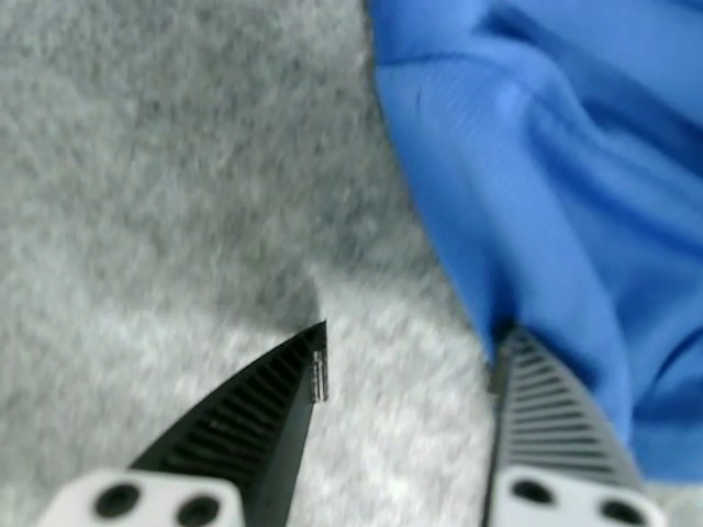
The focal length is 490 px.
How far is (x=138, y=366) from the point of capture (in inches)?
4.93

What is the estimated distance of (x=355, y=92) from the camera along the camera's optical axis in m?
0.113

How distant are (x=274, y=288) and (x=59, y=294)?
5.2 centimetres

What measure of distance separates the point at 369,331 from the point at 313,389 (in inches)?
0.79

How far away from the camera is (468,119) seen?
106 millimetres

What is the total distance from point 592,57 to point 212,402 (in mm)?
108

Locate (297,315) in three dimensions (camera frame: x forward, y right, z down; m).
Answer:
(0.124, -0.013, 0.013)

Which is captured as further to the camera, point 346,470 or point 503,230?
point 346,470

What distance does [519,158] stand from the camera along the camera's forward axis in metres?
0.109

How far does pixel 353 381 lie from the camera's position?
0.421ft

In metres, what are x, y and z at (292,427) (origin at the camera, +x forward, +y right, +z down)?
(0.101, -0.012, 0.033)

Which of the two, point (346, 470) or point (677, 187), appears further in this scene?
point (346, 470)

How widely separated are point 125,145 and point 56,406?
2.71 inches

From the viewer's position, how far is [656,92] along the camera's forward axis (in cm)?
11.1

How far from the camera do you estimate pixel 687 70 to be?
11.1 cm

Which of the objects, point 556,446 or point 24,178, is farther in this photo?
point 24,178

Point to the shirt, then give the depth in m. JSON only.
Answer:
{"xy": [549, 164], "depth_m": 0.112}

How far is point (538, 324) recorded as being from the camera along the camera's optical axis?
118 mm
